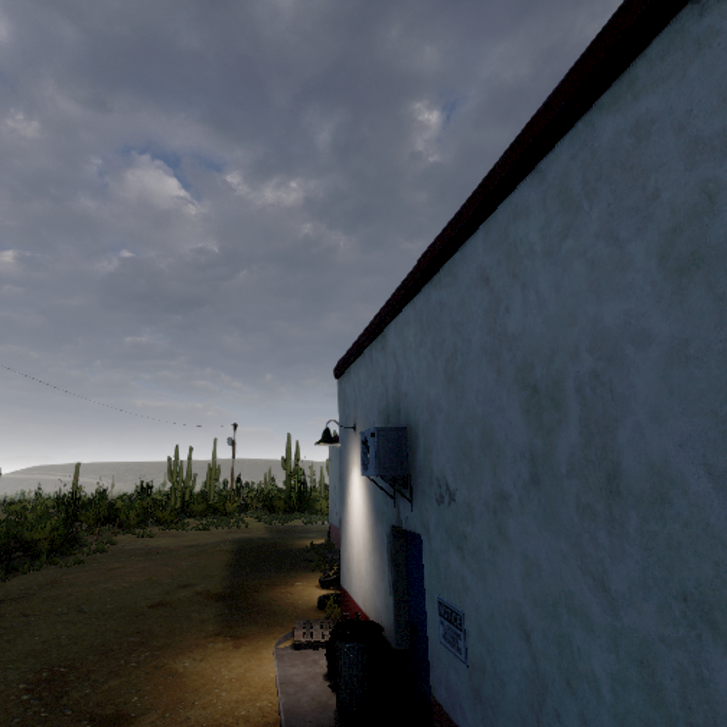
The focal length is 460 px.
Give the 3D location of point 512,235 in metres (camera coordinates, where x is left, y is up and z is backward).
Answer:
(-1.08, 0.94, -3.38)

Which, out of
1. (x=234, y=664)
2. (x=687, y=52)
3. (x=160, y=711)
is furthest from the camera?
(x=234, y=664)

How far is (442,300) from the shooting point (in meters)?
4.62

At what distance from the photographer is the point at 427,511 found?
16.1 feet

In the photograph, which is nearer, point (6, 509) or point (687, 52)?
point (687, 52)

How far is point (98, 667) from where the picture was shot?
7260mm

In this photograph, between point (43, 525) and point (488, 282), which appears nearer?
point (488, 282)

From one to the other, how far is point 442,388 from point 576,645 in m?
2.31

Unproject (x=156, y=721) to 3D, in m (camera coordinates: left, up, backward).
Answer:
(2.52, -4.32, -5.77)

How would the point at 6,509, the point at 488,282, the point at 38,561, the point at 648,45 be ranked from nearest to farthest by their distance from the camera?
the point at 648,45, the point at 488,282, the point at 38,561, the point at 6,509

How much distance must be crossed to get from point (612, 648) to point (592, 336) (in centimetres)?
157

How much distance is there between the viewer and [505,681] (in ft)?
11.3

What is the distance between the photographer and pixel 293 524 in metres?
34.9

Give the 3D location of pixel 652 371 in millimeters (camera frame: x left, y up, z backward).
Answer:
(-1333, -26, -2223)

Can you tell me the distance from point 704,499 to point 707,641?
0.55 metres

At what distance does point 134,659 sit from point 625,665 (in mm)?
7864

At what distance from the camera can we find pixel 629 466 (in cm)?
236

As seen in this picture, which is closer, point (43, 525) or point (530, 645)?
point (530, 645)

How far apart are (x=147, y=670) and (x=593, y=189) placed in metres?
8.63

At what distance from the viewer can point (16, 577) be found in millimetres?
15113

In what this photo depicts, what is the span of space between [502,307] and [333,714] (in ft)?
18.0

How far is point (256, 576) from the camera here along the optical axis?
13668 millimetres

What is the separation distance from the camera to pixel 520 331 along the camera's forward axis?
3285 mm
